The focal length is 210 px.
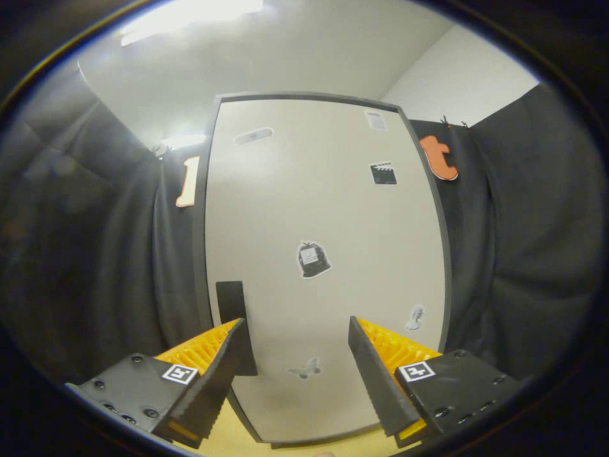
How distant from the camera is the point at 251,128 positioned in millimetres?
260

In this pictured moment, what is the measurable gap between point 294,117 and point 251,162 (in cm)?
11.9

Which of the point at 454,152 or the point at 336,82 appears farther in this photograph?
the point at 336,82

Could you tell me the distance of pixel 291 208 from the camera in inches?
9.32

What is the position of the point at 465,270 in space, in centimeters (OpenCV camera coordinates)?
(64.5, 18.3, 64.4)

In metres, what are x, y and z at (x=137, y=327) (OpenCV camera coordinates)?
(-0.636, 0.423, 0.518)

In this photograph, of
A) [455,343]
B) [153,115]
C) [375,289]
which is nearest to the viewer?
[375,289]

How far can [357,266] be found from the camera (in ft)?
0.77

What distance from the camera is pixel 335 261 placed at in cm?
23.0

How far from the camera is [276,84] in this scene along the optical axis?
4.278 feet

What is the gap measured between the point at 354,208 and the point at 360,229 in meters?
0.03

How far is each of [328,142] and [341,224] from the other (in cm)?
13.8

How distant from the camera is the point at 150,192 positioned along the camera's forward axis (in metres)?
0.78

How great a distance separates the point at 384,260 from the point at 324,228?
0.289 feet

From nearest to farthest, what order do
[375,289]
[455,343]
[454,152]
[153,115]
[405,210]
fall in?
1. [375,289]
2. [405,210]
3. [455,343]
4. [454,152]
5. [153,115]

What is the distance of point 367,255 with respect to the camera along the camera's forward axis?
0.24 m

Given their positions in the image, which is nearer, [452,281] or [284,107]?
[284,107]

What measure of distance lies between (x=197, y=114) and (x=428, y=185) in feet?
6.68

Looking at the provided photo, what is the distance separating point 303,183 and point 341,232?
0.262 ft

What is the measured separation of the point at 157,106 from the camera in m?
1.19

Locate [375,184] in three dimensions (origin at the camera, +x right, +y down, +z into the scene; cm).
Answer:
(9.6, -6.9, 26.8)

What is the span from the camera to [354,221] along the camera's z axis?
0.810ft
